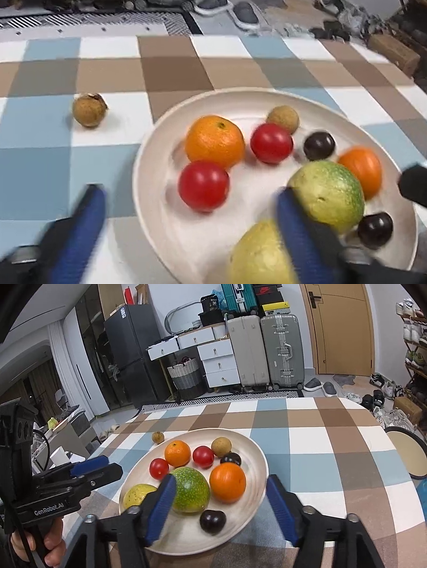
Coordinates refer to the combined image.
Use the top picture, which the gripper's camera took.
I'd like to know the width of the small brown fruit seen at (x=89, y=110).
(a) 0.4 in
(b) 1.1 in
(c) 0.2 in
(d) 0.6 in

(b) 1.1 in

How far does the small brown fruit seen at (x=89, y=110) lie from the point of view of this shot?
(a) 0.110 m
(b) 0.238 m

(b) 0.238 m

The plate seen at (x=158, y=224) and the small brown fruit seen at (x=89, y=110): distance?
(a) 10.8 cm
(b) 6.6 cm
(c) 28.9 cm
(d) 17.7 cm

(a) 10.8 cm

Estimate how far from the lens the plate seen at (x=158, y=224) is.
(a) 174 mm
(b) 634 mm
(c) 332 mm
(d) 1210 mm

(a) 174 mm

